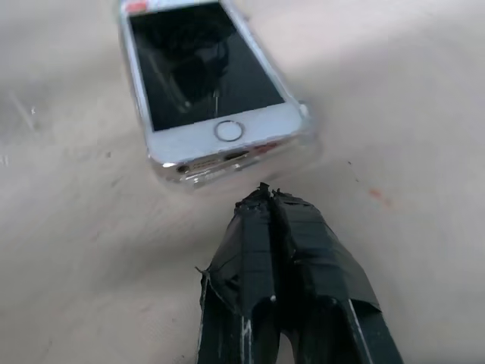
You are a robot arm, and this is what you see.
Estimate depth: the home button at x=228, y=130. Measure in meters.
0.122 m

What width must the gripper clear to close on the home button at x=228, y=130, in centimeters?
1.1 cm

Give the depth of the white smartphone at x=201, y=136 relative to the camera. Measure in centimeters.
11.9 cm

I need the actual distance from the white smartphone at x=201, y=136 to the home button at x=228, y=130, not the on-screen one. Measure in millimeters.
11 mm

